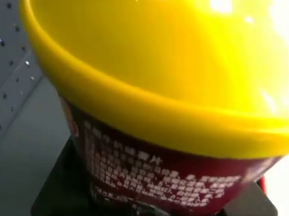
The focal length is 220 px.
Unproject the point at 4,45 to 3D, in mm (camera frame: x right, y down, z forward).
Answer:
(-136, -61, 202)

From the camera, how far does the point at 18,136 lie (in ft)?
0.753

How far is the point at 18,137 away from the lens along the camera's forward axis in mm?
228

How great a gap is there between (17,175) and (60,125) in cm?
7.0

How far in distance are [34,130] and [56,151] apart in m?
0.039

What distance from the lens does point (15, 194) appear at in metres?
0.194

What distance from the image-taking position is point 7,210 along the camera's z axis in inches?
7.32

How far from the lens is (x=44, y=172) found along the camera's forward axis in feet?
0.692

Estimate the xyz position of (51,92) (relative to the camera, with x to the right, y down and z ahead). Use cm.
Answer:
(-12.1, -2.0, 27.6)

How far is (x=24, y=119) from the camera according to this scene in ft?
0.801

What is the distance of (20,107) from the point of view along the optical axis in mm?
253

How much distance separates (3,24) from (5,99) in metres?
0.076

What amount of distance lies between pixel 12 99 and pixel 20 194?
10.4 centimetres

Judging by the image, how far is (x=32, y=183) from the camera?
20.3 cm
